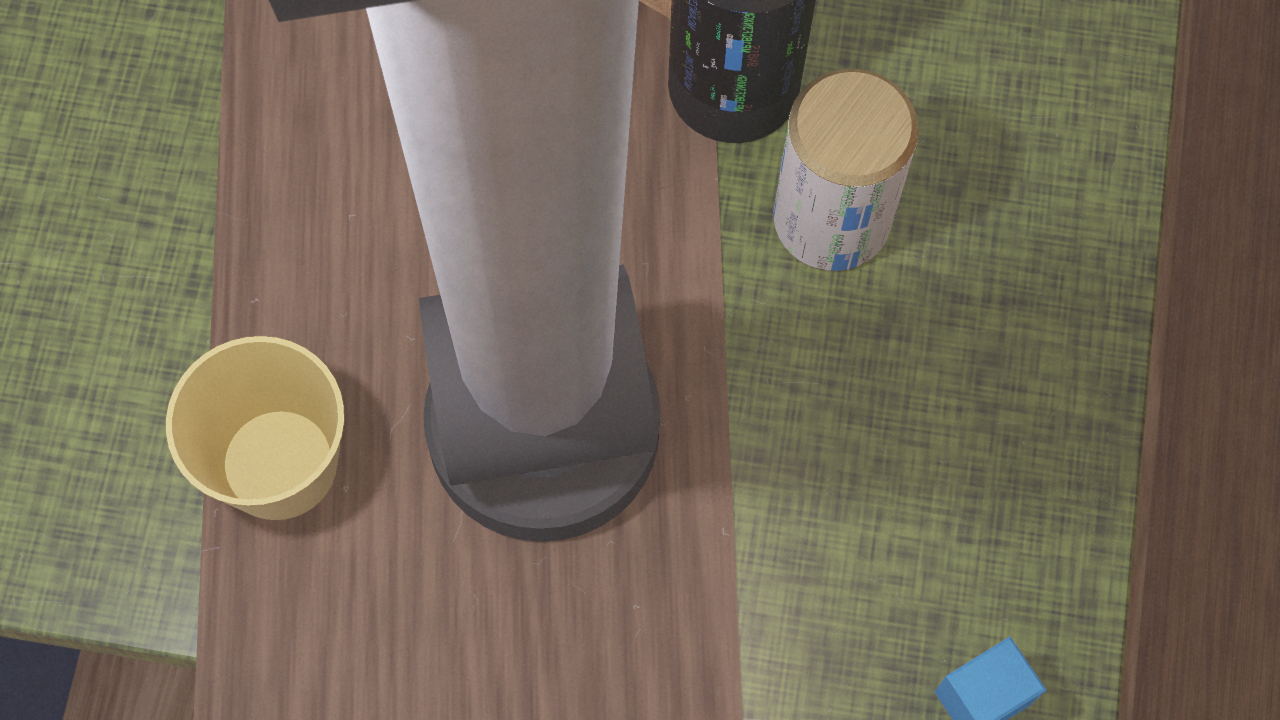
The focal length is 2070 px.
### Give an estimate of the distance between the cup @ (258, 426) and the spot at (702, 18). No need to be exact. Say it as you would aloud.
Three hundred twenty-two millimetres.

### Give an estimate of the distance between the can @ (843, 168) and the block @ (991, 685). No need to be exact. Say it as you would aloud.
Two hundred sixty-eight millimetres.

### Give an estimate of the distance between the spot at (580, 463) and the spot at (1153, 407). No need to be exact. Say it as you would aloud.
One thousand two hundred thirteen millimetres.

